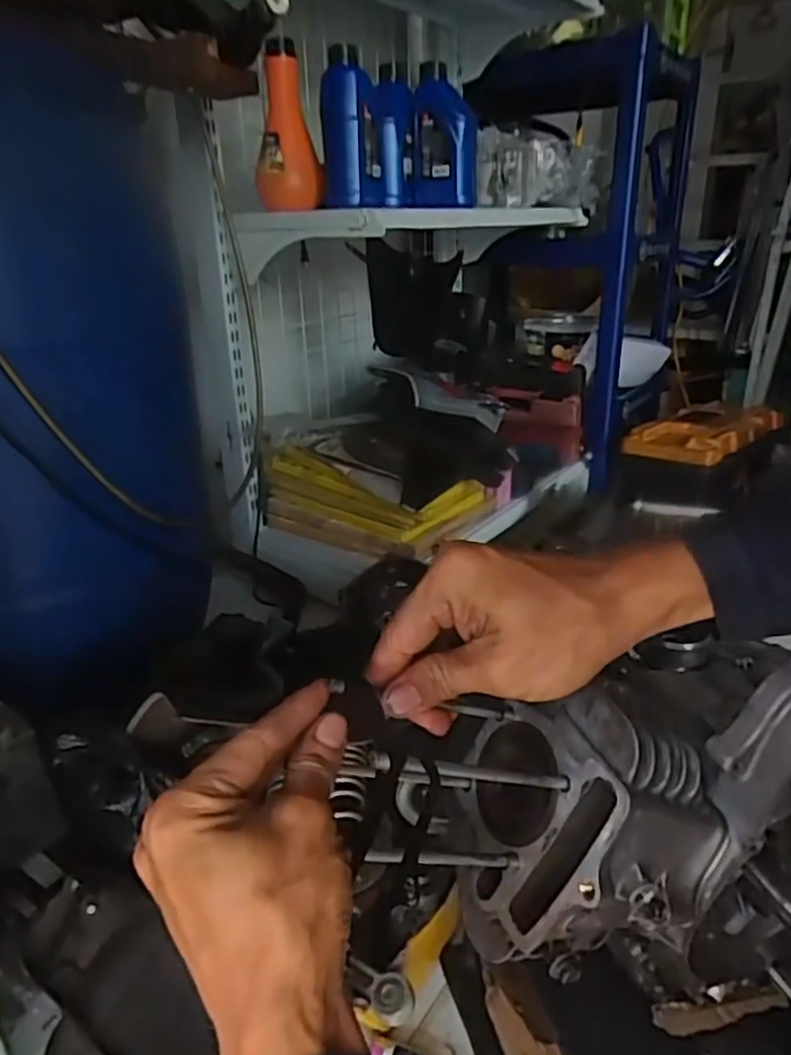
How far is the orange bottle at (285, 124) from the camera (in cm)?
105.6
